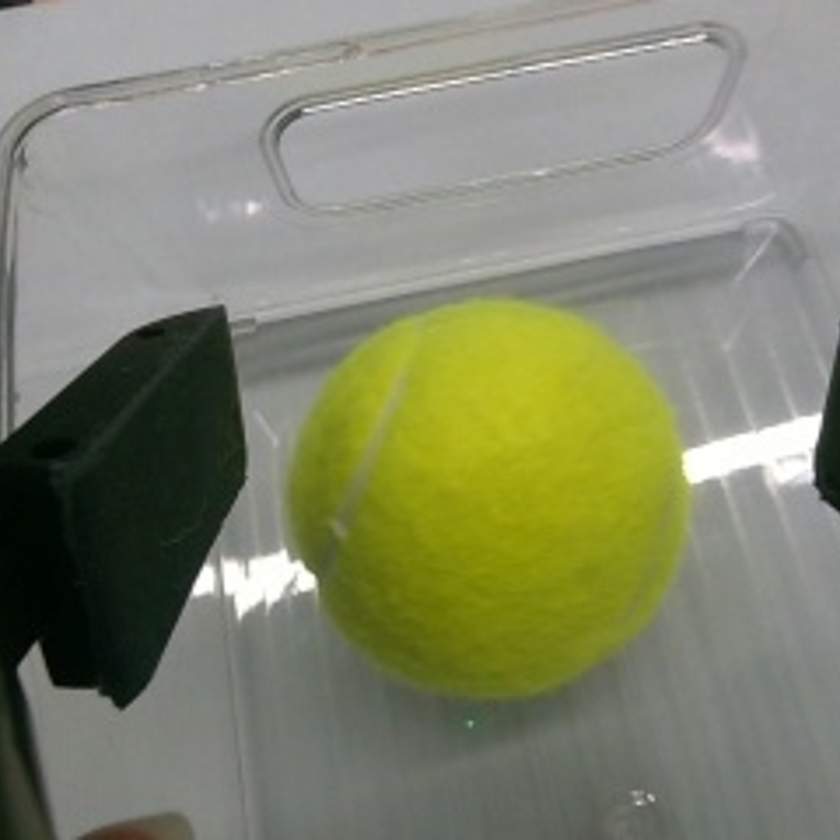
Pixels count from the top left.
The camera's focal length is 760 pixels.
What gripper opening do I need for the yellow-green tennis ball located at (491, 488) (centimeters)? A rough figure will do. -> 6
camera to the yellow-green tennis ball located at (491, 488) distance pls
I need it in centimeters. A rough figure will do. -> 10
